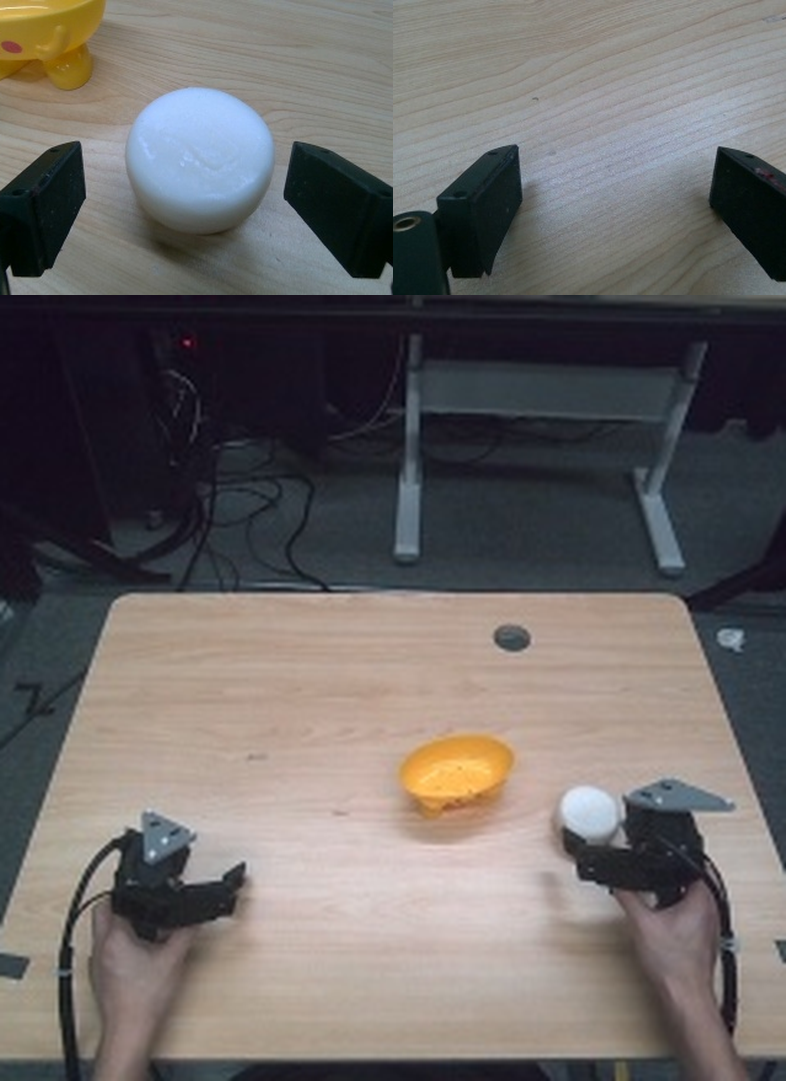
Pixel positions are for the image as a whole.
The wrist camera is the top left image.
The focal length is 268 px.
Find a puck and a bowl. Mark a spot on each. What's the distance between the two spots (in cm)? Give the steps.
Puck: pixel (200, 156), depth: about 10.7 cm
Bowl: pixel (7, 27), depth: about 13.2 cm
Difference in the image plane: about 11.2 cm
Depth difference = 13.2 - 10.7 = 2.5 cm
Distance = sqrt(difference in the image plane^2 + depth difference^2) = sqrt(11.2^2 + 2.5^2) = 11.5 cm
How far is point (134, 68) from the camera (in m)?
0.19
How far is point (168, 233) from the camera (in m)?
0.13
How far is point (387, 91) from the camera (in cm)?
17.0
